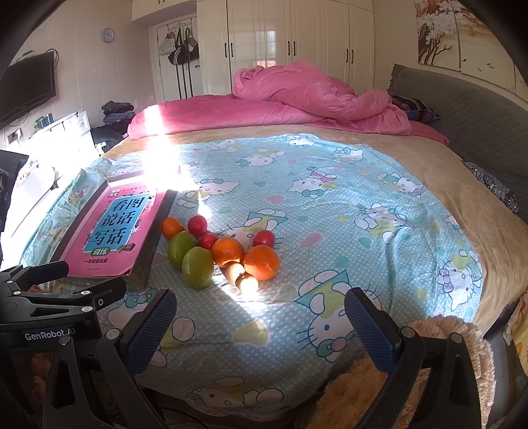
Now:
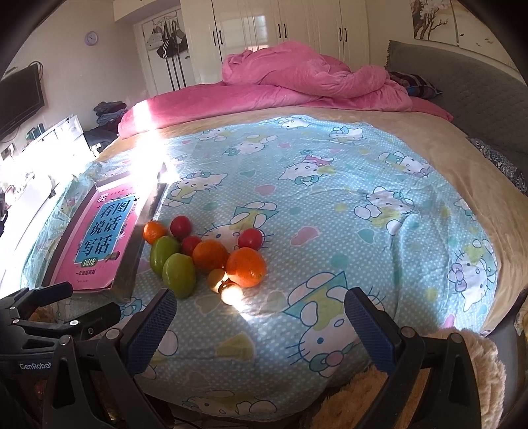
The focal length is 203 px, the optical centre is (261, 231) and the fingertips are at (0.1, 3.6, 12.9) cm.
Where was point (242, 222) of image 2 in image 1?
[255, 226]
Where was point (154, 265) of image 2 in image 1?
[173, 257]
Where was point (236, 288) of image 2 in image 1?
[253, 280]
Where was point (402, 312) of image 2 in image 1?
[395, 307]
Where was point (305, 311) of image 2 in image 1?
[313, 301]
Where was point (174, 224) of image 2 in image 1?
[191, 223]
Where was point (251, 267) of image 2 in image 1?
[268, 261]
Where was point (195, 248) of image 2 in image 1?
[214, 244]
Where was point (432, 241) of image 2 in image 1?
[422, 250]
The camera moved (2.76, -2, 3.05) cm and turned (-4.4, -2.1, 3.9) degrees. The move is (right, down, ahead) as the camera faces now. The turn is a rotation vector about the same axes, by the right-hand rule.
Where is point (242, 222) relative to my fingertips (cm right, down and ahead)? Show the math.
Match in image 1: (255, 226)
Lens distortion: small
Corrected for the turn = (255, 226) rotated by (4.4, 2.1, -3.9) degrees = (262, 211)
Parallax in x = 262 - 242 = 20 px
Pixels from centre = 262 - 261 = 1 px
Depth = (focal length * move right - pixels from centre * move ahead) / parallax = (203 * 2.76 - 1 * 3.05) / 20 = (560.28 - 3.05) / 20 = 557.23 / 20 = 27.9 cm
Right of the camera: about -2.7 cm
Down from the camera: about -1.1 cm
Offset = (right, down, depth) - fingertips = (-2.7, -1.1, 27.9) - (0.1, 3.6, 12.9) = (-2.8, -4.7, 15.0) cm
Is that point where the fingertips would close? no
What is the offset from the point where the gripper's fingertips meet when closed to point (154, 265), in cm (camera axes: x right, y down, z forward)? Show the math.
Match in image 1: (173, 257)
Lens distortion: too large to triangulate
Estimated depth: about 22.4 cm
Right of the camera: about -13.3 cm
Down from the camera: about 4.3 cm
Offset = (right, down, depth) - fingertips = (-13.3, 4.3, 22.4) - (0.1, 3.6, 12.9) = (-13.4, 0.7, 9.5) cm
Is that point where the fingertips would close? no
